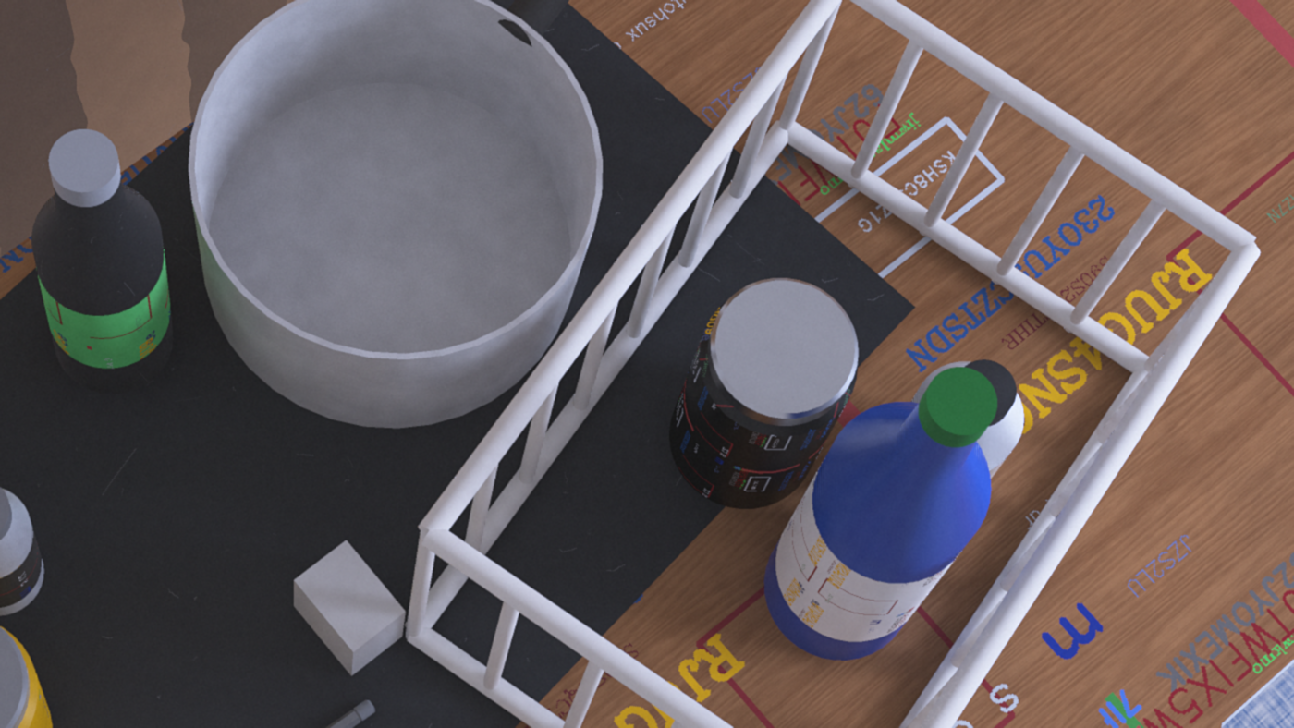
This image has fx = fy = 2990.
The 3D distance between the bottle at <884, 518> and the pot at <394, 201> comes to 0.37 metres.
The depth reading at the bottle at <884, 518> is 1.32 metres.
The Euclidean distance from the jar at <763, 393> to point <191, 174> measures 0.29 metres.
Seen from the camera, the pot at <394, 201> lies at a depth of 1.56 metres.
